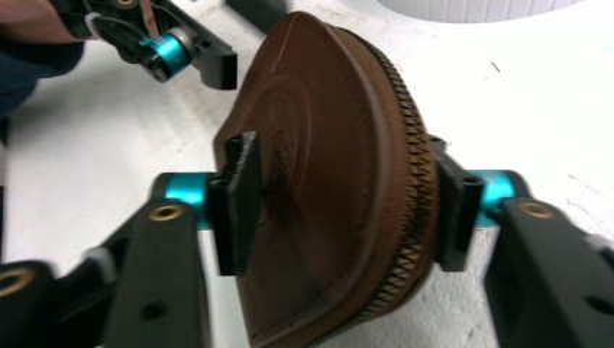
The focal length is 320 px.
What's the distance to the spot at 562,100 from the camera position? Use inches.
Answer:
5.1in, roughly.
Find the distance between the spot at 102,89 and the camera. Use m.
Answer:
Its depth is about 0.264m.
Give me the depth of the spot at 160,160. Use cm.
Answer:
Roughly 18.8cm.
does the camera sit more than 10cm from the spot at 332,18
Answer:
Yes.
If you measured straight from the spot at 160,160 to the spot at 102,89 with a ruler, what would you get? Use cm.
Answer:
It's about 13.0cm.
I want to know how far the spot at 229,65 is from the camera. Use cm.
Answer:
12.6cm or so.
